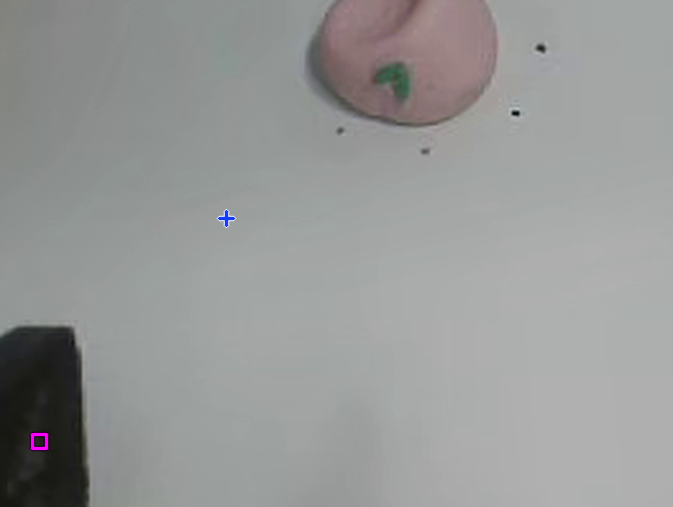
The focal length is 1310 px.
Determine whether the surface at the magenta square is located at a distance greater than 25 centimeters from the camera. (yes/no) no
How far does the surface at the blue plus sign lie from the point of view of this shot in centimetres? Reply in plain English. In camera coordinates, the surface at the blue plus sign has a depth of 47.2 centimeters.
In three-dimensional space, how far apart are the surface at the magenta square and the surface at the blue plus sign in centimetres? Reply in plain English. The surface at the magenta square and the surface at the blue plus sign sit about 35.8 centimeters from each other.
